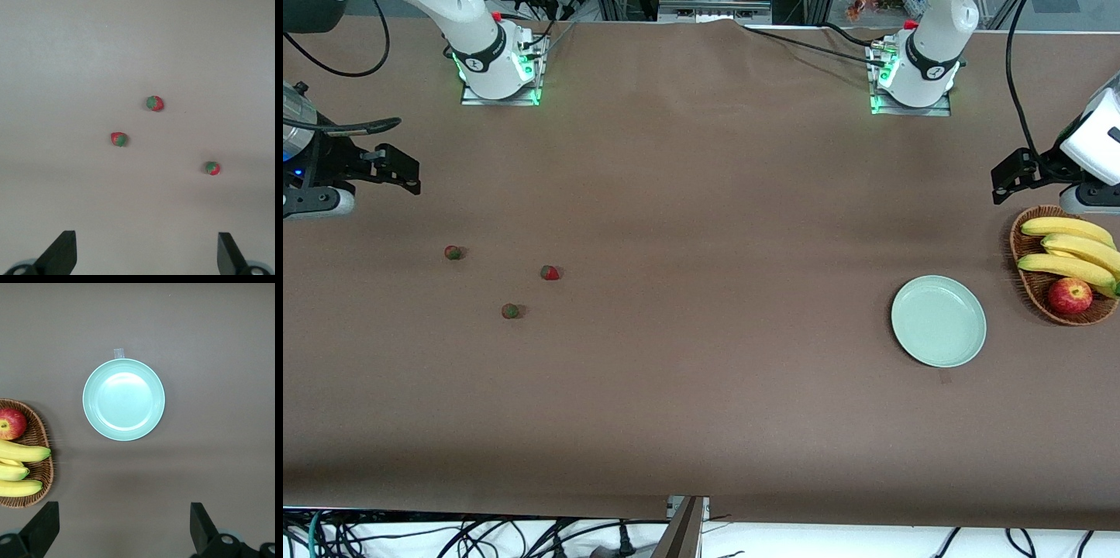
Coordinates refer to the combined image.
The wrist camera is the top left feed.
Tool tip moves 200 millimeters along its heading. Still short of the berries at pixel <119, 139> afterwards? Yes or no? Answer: Yes.
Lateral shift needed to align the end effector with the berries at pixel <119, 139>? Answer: 9 centimeters to the left.
